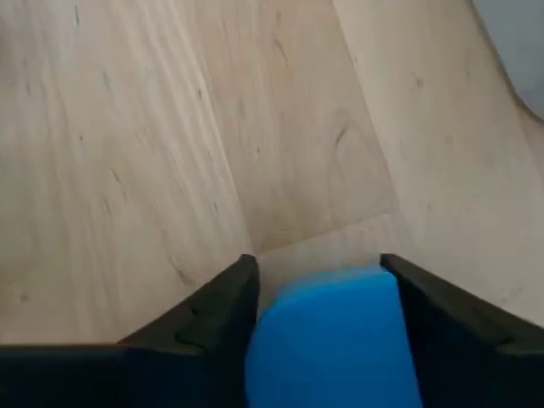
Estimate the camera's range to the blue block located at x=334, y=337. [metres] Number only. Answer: 0.082
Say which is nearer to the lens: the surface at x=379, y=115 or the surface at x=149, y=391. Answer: surface at x=149, y=391
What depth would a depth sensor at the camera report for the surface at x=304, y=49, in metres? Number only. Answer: 0.119
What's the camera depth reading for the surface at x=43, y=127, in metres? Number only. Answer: 0.118
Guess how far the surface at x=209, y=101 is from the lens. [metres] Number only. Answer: 0.118
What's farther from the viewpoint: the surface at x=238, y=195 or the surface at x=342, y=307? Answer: surface at x=238, y=195
